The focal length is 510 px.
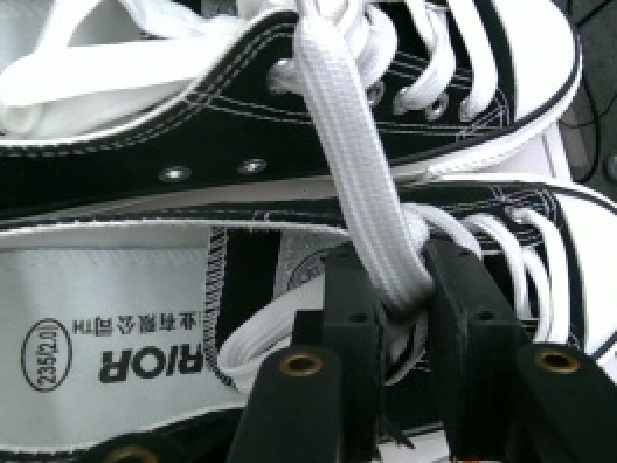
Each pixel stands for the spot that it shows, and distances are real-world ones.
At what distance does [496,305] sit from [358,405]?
0.027 m

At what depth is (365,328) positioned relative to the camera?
0.077 meters

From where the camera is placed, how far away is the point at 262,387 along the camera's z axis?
67 mm

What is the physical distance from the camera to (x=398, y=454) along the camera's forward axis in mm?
181

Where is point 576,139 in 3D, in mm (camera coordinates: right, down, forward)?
(732, -253, 1331)

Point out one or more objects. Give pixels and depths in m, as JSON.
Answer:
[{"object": "flat white shoelace", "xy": [349, 153], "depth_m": 0.088}]

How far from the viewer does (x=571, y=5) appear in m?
1.411

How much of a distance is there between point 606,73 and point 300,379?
65.52 inches

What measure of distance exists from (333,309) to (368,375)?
12 millimetres

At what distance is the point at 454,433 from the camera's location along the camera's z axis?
0.077 m

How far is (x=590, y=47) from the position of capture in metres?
1.408

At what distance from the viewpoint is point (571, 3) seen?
1.412 metres

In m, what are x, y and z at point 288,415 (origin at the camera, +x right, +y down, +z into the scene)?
(-0.002, 0.022, 0.061)

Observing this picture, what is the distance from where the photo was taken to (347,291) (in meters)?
0.088
